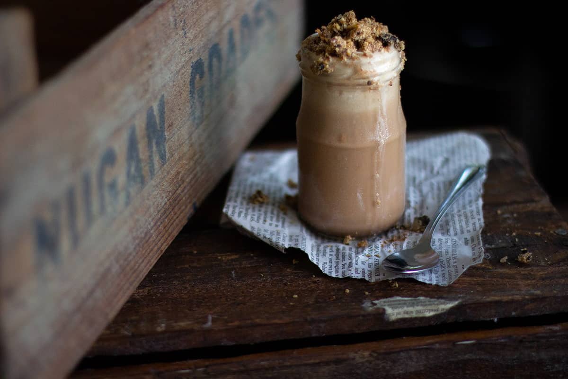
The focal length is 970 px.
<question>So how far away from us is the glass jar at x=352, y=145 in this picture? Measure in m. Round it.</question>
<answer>Approx. 0.59 m.</answer>
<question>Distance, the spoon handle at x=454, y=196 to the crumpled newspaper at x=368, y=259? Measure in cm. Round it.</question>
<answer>Approx. 9 cm.</answer>
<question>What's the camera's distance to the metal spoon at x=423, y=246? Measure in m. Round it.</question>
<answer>Approx. 0.60 m.</answer>
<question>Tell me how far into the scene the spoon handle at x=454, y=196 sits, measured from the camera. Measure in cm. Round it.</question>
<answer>Approx. 65 cm.</answer>
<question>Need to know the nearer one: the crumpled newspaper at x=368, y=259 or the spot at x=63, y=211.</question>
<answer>The spot at x=63, y=211.</answer>
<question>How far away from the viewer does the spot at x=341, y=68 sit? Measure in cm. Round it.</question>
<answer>Approx. 57 cm.</answer>
